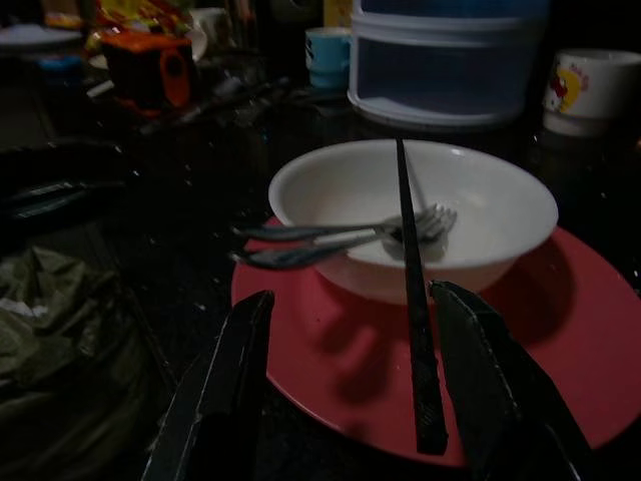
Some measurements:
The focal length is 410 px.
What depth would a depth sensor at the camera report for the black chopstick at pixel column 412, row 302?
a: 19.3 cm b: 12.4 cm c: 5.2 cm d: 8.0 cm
b

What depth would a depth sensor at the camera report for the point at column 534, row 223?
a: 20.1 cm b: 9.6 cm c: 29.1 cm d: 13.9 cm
a

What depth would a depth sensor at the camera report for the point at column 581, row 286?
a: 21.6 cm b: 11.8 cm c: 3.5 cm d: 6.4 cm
a

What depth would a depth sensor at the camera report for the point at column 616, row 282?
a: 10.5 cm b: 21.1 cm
b

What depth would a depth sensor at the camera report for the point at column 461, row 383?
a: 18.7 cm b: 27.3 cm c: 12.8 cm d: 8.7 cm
d

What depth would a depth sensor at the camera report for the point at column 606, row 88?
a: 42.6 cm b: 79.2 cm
a

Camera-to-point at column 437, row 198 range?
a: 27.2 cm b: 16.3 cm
a

